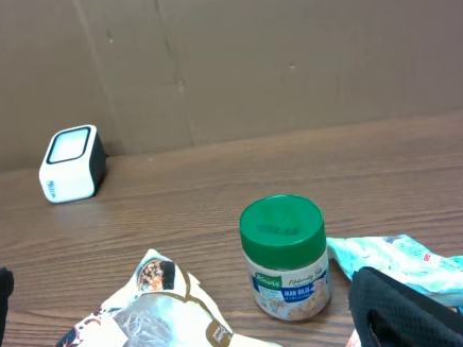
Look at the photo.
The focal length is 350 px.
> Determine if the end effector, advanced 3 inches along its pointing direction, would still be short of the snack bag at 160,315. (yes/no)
yes
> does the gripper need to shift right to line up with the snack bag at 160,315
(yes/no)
no
